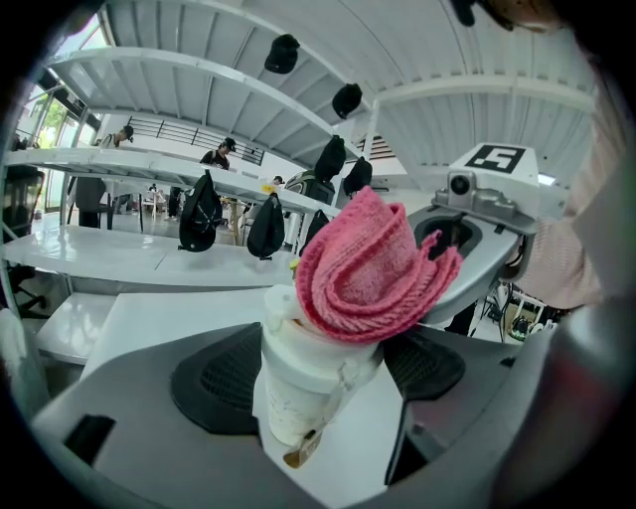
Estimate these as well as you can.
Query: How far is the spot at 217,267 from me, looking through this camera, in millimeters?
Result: It's roughly 590 mm from the lens.
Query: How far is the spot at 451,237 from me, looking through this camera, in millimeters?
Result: It's roughly 112 mm from the lens.
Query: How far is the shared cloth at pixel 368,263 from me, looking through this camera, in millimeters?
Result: It's roughly 52 mm from the lens.
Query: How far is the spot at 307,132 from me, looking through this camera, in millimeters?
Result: It's roughly 741 mm from the lens.
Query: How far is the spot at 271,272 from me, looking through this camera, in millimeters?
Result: It's roughly 748 mm from the lens.
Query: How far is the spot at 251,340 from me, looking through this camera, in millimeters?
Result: It's roughly 68 mm from the lens.
